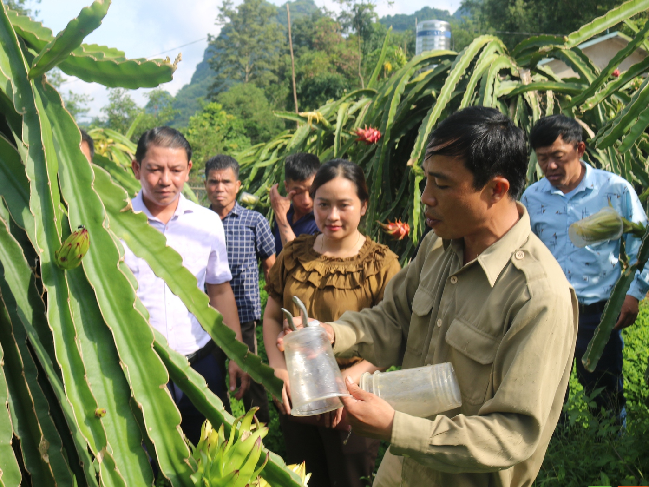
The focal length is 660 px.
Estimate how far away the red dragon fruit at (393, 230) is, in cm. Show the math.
Edges: (376, 221), (402, 238)
Actual size ~ 19.2 cm
Apparent size = sqrt((402 - 376)**2 + (238 - 221)**2) = 31 px
Depth = focal length * actual size / apparent size = 660 * 19.2 / 31 = 408.8 cm
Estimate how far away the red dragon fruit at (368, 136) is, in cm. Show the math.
Edges: (355, 134), (381, 134)
Actual size ~ 18.9 cm
Apparent size = 381 - 355 = 26 px
Depth = focal length * actual size / apparent size = 660 * 18.9 / 26 = 479.8 cm
